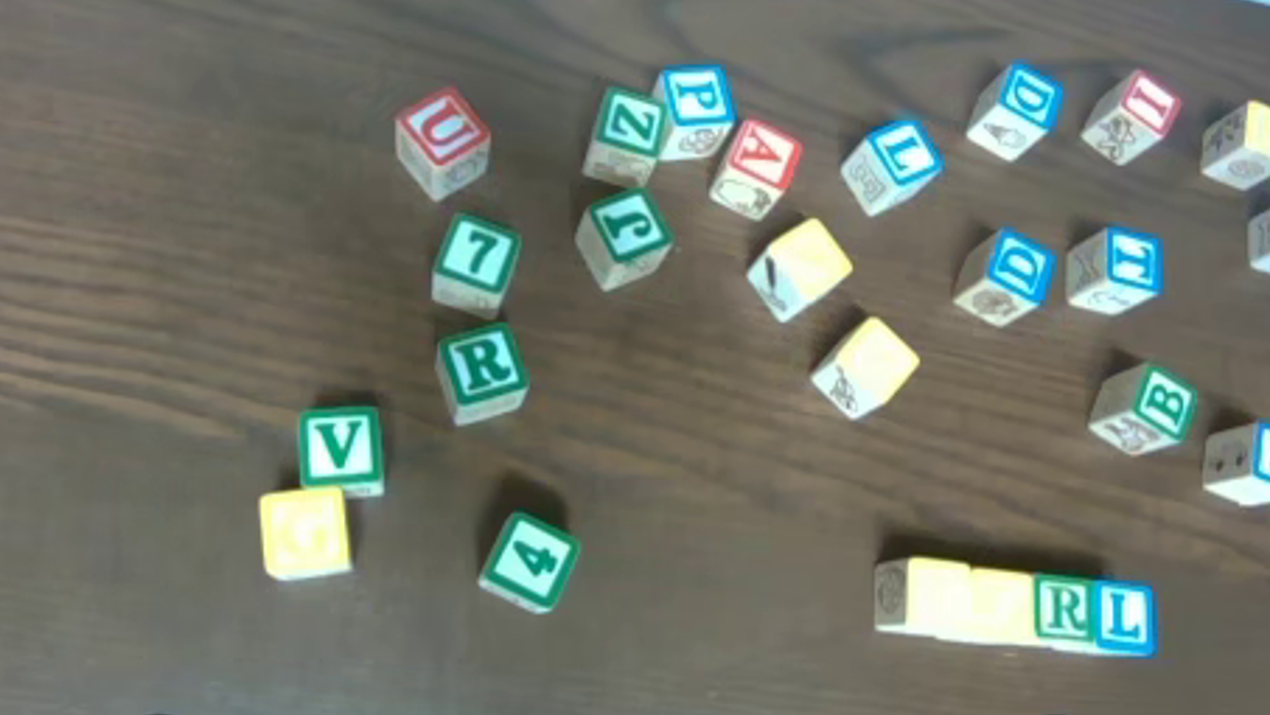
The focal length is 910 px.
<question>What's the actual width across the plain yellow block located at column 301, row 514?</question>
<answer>That'd be about 3.0 cm.</answer>
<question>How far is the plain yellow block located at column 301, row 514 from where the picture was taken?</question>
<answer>I'd say 34.2 cm.</answer>
